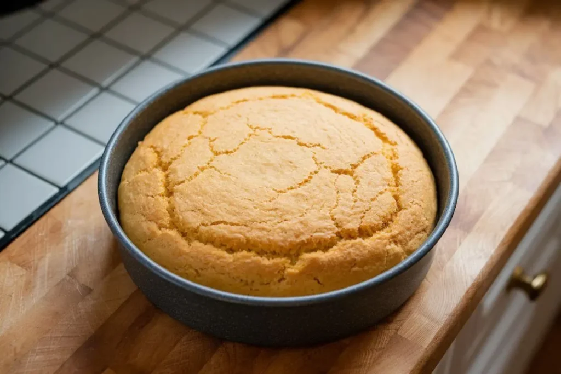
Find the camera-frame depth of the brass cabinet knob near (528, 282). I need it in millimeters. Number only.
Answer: 777
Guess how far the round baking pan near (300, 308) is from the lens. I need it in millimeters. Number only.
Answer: 568
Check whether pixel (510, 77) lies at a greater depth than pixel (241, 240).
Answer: yes
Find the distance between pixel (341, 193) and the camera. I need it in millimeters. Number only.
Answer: 614
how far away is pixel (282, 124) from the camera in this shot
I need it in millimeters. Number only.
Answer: 656
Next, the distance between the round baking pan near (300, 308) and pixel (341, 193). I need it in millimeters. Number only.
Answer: 86
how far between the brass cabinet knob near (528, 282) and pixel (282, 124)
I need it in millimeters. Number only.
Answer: 260
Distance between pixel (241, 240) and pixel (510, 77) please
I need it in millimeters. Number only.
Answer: 325
